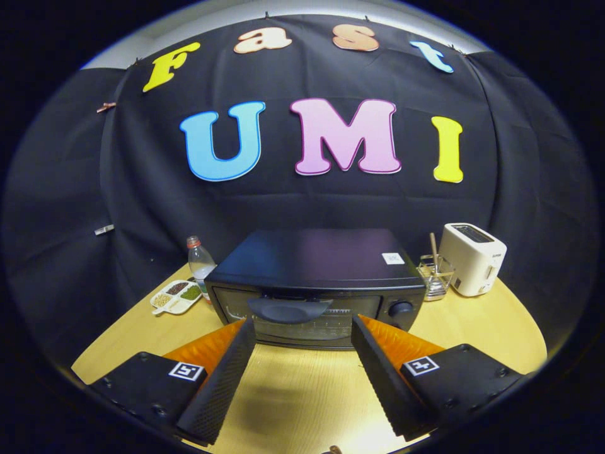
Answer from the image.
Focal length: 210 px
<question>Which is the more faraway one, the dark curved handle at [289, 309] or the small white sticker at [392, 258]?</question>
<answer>small white sticker</answer>
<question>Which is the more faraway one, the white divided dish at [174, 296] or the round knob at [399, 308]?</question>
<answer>white divided dish</answer>
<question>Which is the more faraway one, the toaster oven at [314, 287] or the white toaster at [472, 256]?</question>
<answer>white toaster</answer>
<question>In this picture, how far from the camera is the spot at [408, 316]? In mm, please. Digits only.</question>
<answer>237</answer>
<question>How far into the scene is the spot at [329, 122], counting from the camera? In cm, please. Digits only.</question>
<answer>64.7</answer>
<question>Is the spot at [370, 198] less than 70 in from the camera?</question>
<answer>Yes</answer>
